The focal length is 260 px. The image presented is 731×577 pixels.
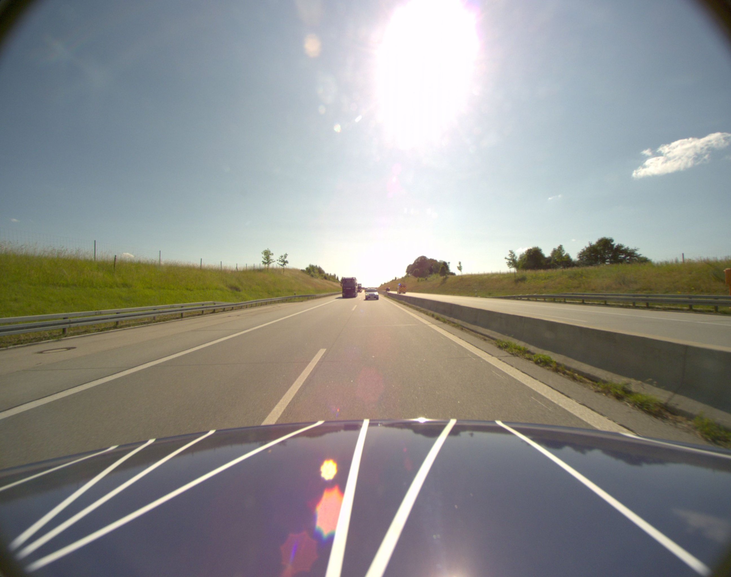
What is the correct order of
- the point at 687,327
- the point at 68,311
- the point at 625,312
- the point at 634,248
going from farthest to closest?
the point at 634,248 > the point at 625,312 > the point at 68,311 > the point at 687,327

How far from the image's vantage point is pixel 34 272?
12.2 meters

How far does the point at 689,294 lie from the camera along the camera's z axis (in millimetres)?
16765

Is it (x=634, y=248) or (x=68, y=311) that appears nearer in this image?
(x=68, y=311)

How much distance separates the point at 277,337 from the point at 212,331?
419 centimetres

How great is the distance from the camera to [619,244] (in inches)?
2658

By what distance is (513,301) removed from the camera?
89.8 feet

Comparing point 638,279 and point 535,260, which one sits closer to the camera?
point 638,279

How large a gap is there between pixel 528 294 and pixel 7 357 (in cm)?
3987

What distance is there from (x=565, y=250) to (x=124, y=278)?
44.2 meters

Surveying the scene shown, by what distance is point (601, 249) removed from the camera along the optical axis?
223 ft

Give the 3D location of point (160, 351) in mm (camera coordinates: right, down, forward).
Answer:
(-6084, 1770, 7563)

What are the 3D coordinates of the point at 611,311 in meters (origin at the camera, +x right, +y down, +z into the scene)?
(14.90, 1.20, 15.66)

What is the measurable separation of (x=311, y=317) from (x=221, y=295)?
532 inches

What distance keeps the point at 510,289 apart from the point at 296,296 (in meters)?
32.1

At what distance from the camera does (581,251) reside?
236 ft

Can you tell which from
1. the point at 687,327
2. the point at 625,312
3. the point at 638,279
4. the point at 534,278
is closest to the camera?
the point at 687,327

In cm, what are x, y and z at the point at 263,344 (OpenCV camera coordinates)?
(-329, 168, 817)

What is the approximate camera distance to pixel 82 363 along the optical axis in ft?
21.2

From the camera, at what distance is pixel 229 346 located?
7861 mm

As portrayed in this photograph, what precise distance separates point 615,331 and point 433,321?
657cm

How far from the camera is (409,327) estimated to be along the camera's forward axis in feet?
34.5
